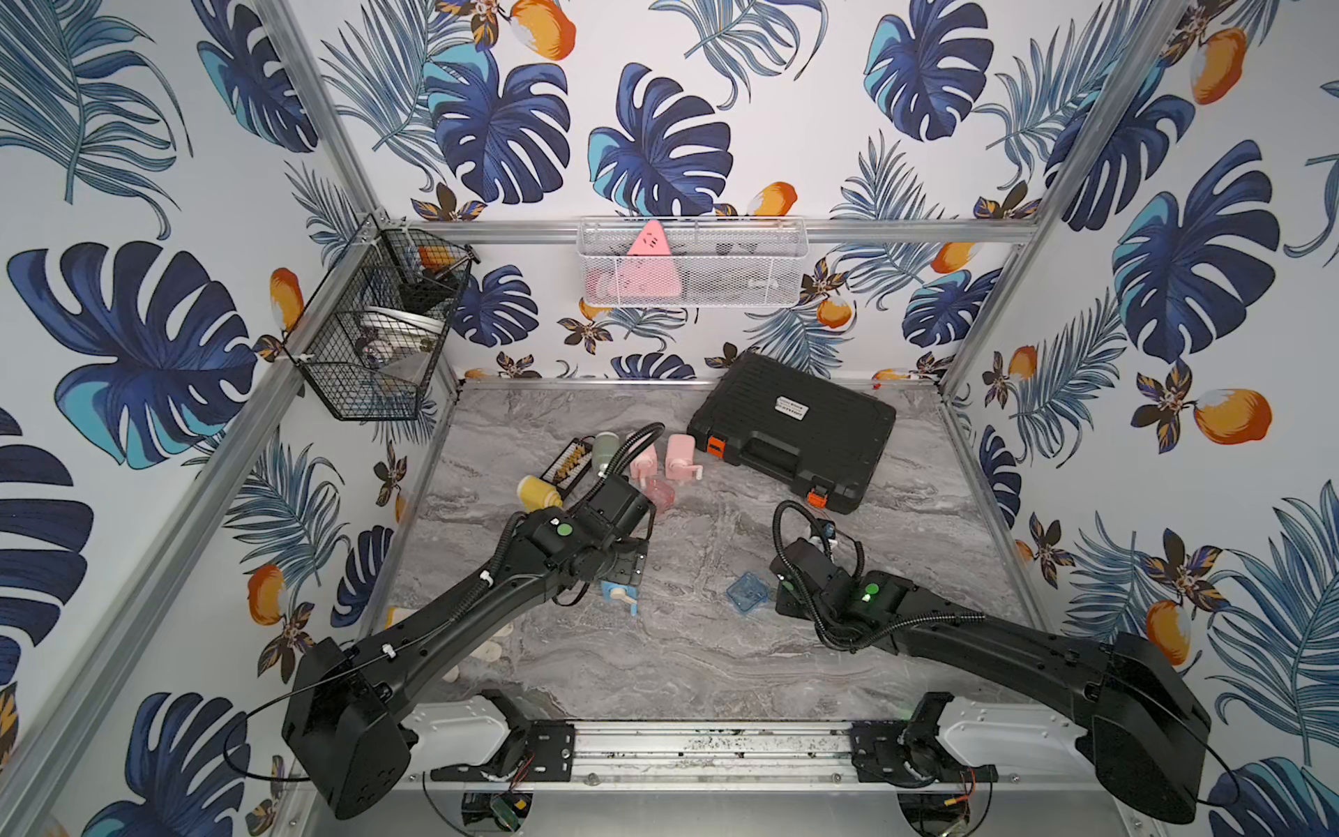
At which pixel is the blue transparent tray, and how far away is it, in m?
(746, 591), 0.922 m
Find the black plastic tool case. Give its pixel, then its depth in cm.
(843, 439), 104.9 cm
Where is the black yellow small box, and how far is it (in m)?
(567, 463), 1.080 m
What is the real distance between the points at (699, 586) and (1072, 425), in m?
0.691
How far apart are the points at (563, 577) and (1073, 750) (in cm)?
51.1
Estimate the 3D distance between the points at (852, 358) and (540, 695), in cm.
96.3
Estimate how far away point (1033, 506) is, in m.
0.987
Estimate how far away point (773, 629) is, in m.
0.882
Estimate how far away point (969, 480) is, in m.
1.099
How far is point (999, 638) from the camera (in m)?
0.501
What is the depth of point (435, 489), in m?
1.059
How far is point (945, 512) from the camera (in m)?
1.025
